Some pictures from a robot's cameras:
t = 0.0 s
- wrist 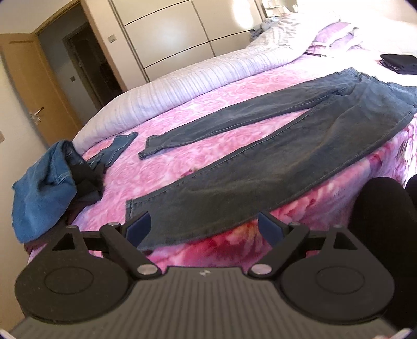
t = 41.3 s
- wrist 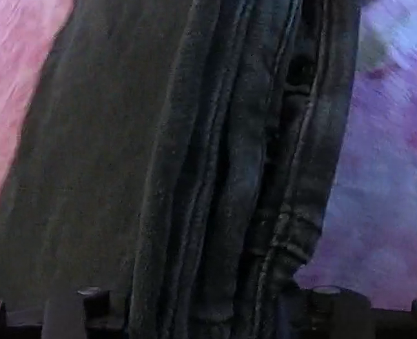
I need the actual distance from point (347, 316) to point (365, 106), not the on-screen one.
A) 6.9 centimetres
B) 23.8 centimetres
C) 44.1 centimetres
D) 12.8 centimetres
D) 12.8 centimetres
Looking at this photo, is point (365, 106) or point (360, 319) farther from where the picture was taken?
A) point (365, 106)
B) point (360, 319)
A) point (365, 106)
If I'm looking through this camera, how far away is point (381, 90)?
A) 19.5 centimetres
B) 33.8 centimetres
A) 19.5 centimetres
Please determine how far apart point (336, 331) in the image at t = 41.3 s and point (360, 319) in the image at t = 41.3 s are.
0.8 centimetres
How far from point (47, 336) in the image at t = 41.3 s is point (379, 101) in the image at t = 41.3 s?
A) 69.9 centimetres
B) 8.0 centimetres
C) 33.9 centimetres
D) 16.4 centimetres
D) 16.4 centimetres
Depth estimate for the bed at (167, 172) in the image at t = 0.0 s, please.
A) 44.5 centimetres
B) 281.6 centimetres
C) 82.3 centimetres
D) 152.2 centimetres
A) 44.5 centimetres
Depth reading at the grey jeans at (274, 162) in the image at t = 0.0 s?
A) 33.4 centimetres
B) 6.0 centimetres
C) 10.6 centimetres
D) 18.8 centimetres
A) 33.4 centimetres
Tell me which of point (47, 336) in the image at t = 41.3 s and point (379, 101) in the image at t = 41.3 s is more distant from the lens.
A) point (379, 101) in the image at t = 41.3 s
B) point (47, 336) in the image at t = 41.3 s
A) point (379, 101) in the image at t = 41.3 s
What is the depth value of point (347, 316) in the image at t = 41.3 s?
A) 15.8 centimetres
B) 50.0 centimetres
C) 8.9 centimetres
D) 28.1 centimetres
C) 8.9 centimetres
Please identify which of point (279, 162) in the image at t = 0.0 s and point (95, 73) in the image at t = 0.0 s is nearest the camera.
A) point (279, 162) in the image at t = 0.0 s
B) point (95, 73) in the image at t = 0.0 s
A) point (279, 162) in the image at t = 0.0 s
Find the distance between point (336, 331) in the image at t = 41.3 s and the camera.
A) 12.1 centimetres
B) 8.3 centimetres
B) 8.3 centimetres
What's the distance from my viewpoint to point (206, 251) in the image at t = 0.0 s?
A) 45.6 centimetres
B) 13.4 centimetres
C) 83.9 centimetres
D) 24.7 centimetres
D) 24.7 centimetres
